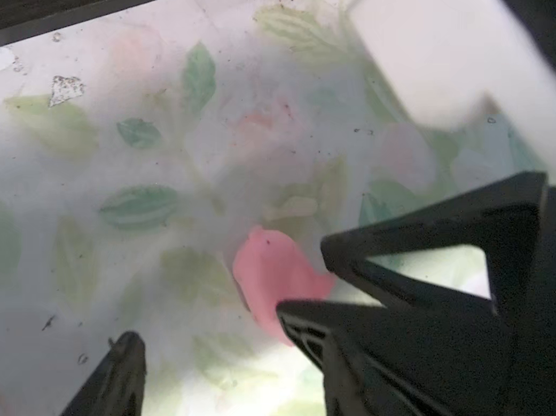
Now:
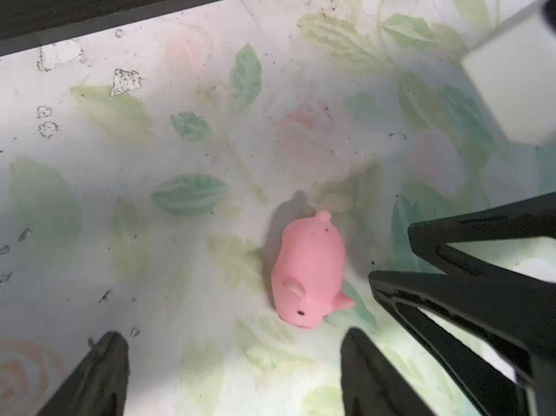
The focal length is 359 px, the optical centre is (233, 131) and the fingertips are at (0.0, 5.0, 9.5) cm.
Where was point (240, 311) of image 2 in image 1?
[198, 329]
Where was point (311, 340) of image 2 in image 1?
[275, 353]
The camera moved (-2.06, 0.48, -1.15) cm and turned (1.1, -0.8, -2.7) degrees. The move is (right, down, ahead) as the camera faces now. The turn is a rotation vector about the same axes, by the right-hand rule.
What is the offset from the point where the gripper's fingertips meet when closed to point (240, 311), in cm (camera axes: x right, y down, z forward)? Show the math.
In image 1: (198, 329)
Lens distortion: small
Without the rotation = (198, 329) rotated by (-1.1, 0.8, 2.7) degrees = (193, 336)
Parallax in x = 193 − 240 = -47 px
Pixels from centre = 193 − 233 = -40 px
Depth = (focal length × move right − pixels from centre × move ahead) ÷ parallax = (359 × (-2.06) − (-40) × (-1.15)) ÷ (-47) = (-739.54 − 46) ÷ (-47) = -785.54 ÷ (-47) = 16.7 cm
Right of the camera ≈ 0.4 cm
Down from the camera ≈ 7.8 cm
Offset = (right, down, depth) − fingertips = (0.4, 7.8, 16.7) − (0.0, 5.0, 9.5) = (0.4, 2.8, 7.2) cm
Between the fingers? no
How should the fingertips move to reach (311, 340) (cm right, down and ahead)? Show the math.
In image 1: (275, 353)
Lens distortion: small
Without the rotation = (275, 353) rotated by (-1.1, 0.8, 2.7) degrees = (270, 365)
Parallax in x = 270 − 311 = -41 px
Pixels from centre = 270 − 233 = 37 px
Depth = (focal length × move right − pixels from centre × move ahead) ÷ parallax = (359 × (-2.06) − 37 × (-1.15)) ÷ (-41) = (-739.54 − (-42.55)) ÷ (-41) = -696.99 ÷ (-41) = 17.0 cm
Right of the camera ≈ 3.7 cm
Down from the camera ≈ 9.2 cm
Offset = (right, down, depth) − fingertips = (3.7, 9.2, 17.0) − (0.0, 5.0, 9.5) = (3.7, 4.2, 7.5) cm
Between the fingers? no
